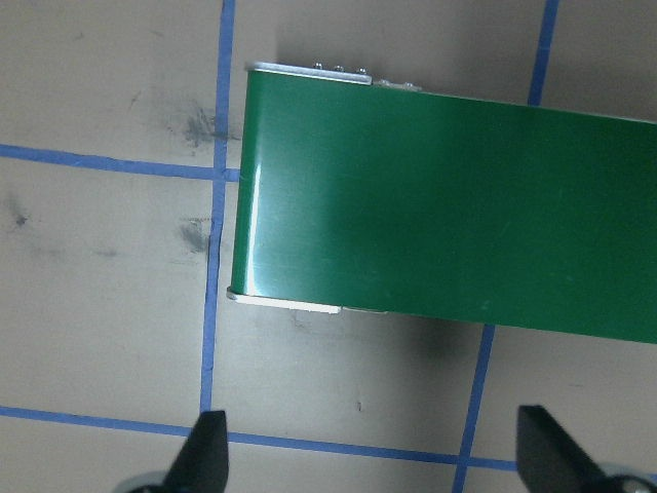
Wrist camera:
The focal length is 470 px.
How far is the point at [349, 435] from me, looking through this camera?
~43.4 cm

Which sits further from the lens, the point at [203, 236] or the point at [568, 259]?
the point at [203, 236]

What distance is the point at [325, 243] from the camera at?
~32.5 cm

